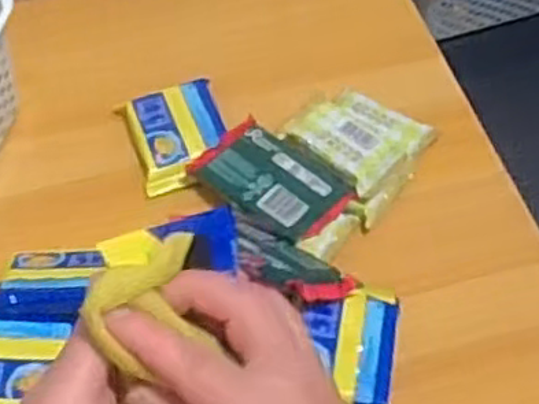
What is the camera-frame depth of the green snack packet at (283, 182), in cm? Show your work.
Edge pixels: (219, 143), (335, 219)
True size across the view: about 10.5 cm
Apparent size = sqrt((335 - 219)^2 + (219 - 143)^2) = 139 px
Focal length: about 840 px
Depth = focal length * true size / apparent size = 840 * 10.5 / 139 = 63.5 cm
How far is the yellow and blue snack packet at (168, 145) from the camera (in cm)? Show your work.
Edge pixels: (156, 92), (186, 187)
True size across the view: about 8.0 cm
Apparent size = sqrt((186 - 156)^2 + (187 - 92)^2) = 100 px
Depth = focal length * true size / apparent size = 840 * 8.0 / 100 = 67.2 cm
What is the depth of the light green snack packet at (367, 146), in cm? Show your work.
Edge pixels: (322, 98), (401, 168)
True size across the view: about 8.3 cm
Apparent size = sqrt((401 - 322)^2 + (168 - 98)^2) = 106 px
Depth = focal length * true size / apparent size = 840 * 8.3 / 106 = 65.8 cm
